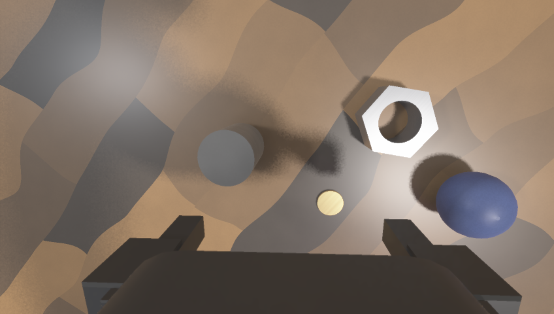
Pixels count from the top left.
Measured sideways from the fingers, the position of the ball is 10.1 centimetres right.
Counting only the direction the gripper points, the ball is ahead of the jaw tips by 1.8 centimetres.
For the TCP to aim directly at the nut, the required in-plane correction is 7.4 centimetres right and 4.4 centimetres up.
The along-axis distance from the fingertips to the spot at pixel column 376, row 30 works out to 5.9 centimetres.
